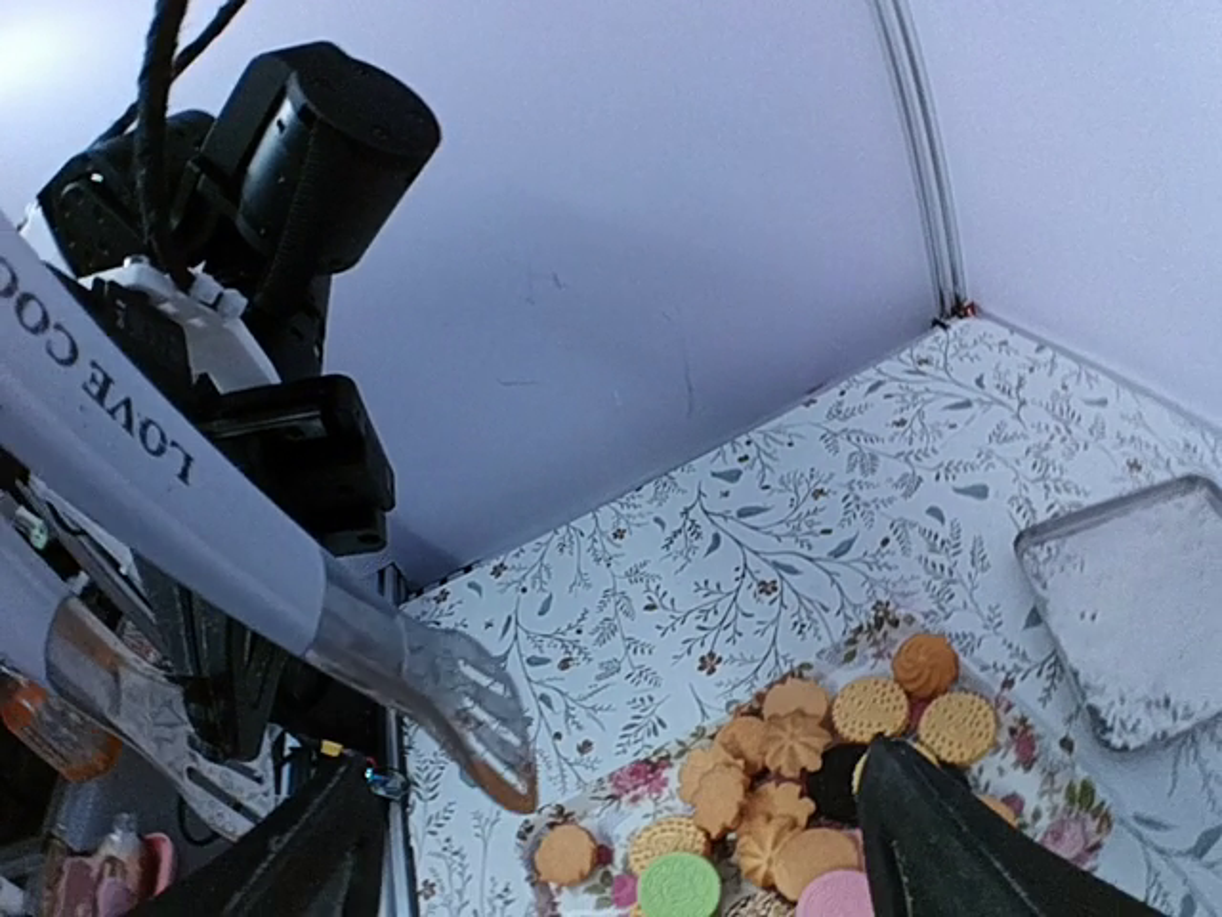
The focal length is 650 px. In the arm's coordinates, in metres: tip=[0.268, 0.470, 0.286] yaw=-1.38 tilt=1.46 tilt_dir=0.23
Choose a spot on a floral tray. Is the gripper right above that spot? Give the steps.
Floral tray: at (1062, 810)
Spot straight below the gripper: below the image
Offset right in the image ≈ 0.147 m
Offset up in the image ≈ 0.061 m
Image right, in the arm's axes = (cos(yaw), sin(yaw)) = (cos(-1.38), sin(-1.38)) = (0.190, -0.982)
Image up, in the arm's axes = (-sin(yaw), cos(yaw)) = (0.982, 0.190)
Move = offset right × image right + offset up × image up = 0.147 × (0.190, -0.982) + 0.061 × (0.982, 0.190) = (0.088, -0.133) m
New position = tip + move = (0.268, 0.470) + (0.088, -0.133) = (0.356, 0.337) m
Length of the move = √(0.088² + (-0.133)²) = 0.159 m
Lined up (within 0.02 m)? 0.159 ≥ 0.02, so no
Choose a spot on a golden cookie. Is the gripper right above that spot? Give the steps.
Golden cookie: at (871, 705)
Spot straight below the gripper: below the image
Offset right in the image ≈ 0.063 m
Offset up in the image ≈ 0.163 m
Image right, in the arm's axes = (cos(yaw), sin(yaw)) = (cos(-1.38), sin(-1.38)) = (0.190, -0.982)
Image up, in the arm's axes = (-sin(yaw), cos(yaw)) = (0.982, 0.190)
Move = offset right × image right + offset up × image up = 0.063 × (0.190, -0.982) + 0.163 × (0.982, 0.190) = (0.172, -0.031) m
New position = tip + move = (0.268, 0.470) + (0.172, -0.031) = (0.440, 0.439) m
Length of the move = √(0.172² + (-0.031)²) = 0.175 m
Lined up (within 0.02 m)? 0.175 ≥ 0.02, so no
